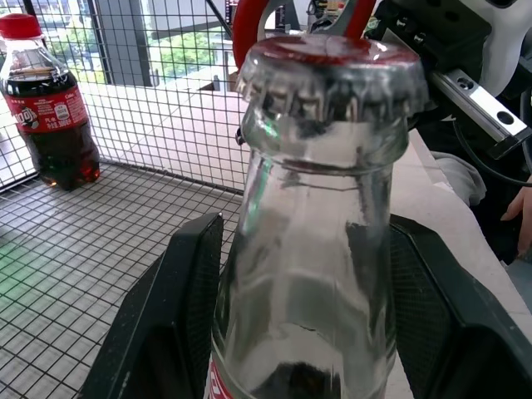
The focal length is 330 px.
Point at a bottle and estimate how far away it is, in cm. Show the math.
Position in the image: (39, 89)
Edge pixels: (12, 114), (76, 86)
Size in the image = √((76 - 12)² + (114 - 86)²) = 70 px
Real size ≈ 6.0 cm
Distance = focal length · real size / size in the image = 330 · 6.0 / 70 = 28.3 cm
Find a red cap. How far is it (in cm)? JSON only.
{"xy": [19, 27], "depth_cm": 26.8}
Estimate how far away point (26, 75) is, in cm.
28.2
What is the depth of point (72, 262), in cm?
25.9
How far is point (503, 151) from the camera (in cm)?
12.3
